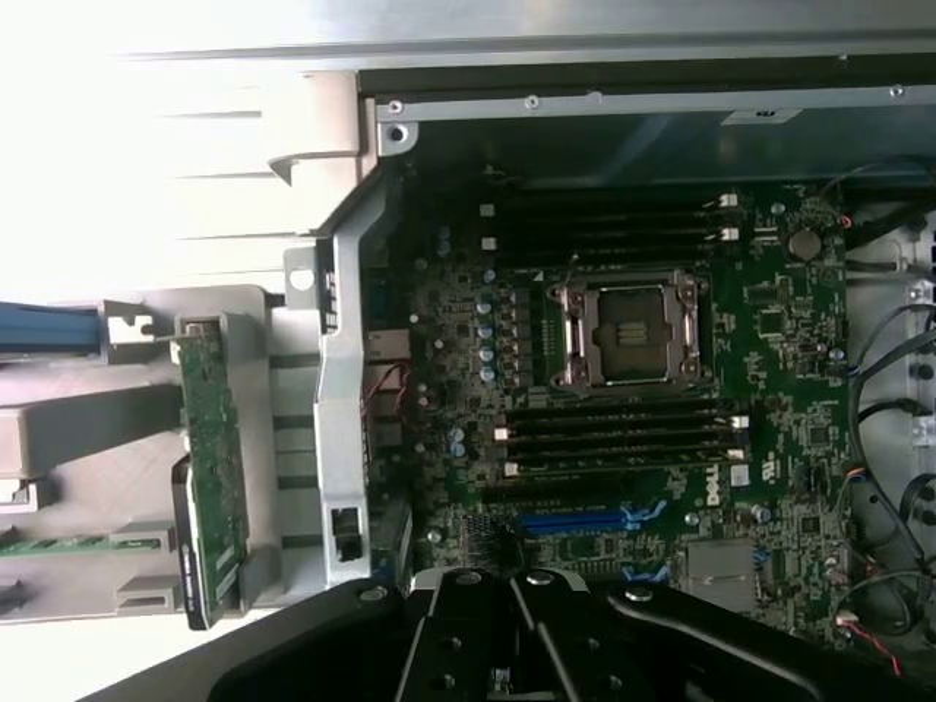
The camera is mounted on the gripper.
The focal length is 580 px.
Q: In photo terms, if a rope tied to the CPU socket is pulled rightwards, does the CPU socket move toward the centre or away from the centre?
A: away from the centre
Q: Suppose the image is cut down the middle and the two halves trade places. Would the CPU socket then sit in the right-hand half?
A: no
